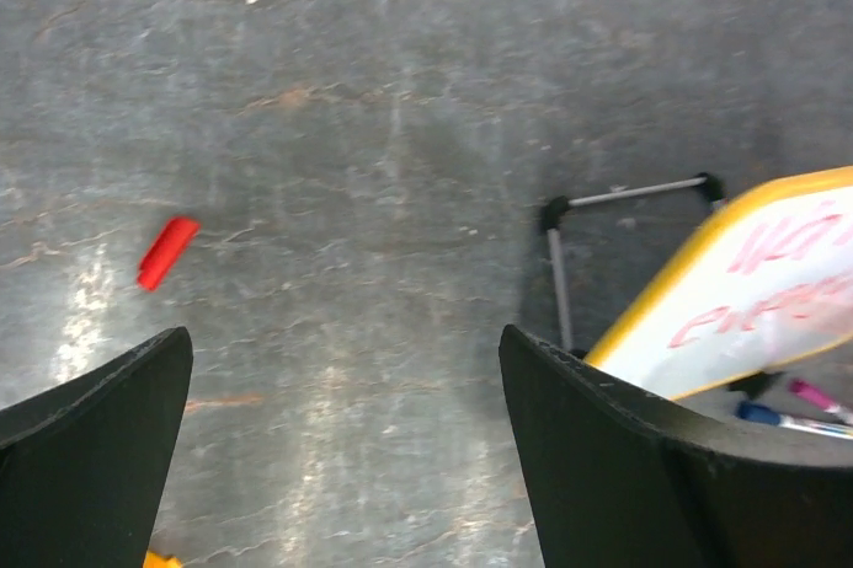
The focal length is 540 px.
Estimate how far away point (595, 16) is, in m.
0.356
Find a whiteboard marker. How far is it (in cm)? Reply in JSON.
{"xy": [755, 413], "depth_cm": 40.5}
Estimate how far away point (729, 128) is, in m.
0.398
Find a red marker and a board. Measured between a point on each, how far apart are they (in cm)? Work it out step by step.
Red marker: pixel (181, 229), depth ~ 27.0 cm
Board: pixel (751, 303), depth ~ 25.1 cm
Offset in the image plane ~ 27.9 cm
Depth offset = 27.0 - 25.1 = 1.9 cm
Total distance = sqrt(offset in the image plane**2 + depth offset**2) = sqrt(27.9**2 + 1.9**2) = 28.0 cm
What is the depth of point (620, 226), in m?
0.368
